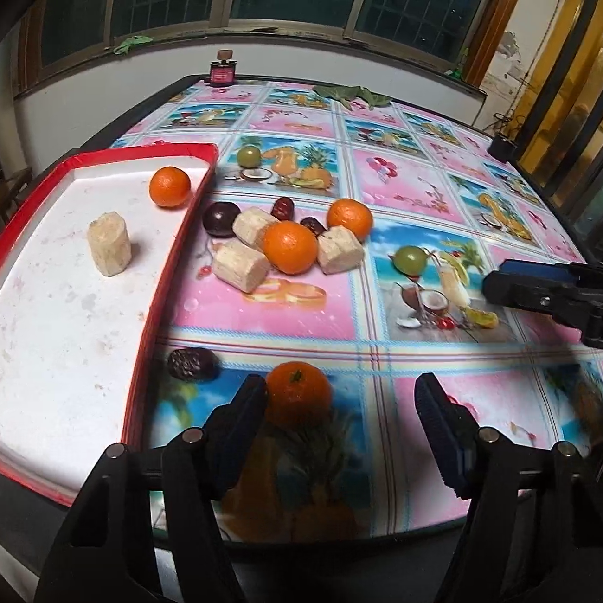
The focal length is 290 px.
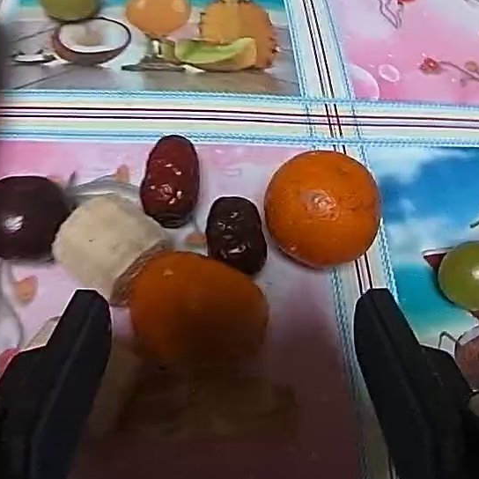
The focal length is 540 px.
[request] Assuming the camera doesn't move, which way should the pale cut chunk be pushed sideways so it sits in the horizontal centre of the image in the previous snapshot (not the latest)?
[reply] right
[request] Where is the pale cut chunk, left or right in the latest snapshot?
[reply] left
